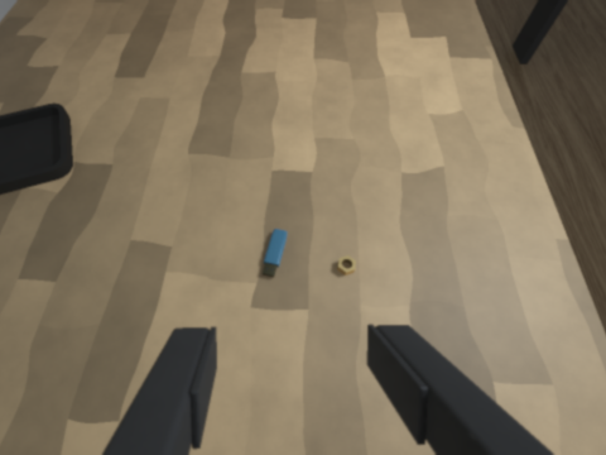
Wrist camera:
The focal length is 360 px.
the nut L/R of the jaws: right
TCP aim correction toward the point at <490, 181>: right: 25.1 cm and up: 6.1 cm
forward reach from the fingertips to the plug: 24.0 cm
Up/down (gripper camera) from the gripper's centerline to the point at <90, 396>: down
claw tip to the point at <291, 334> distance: 21.3 cm
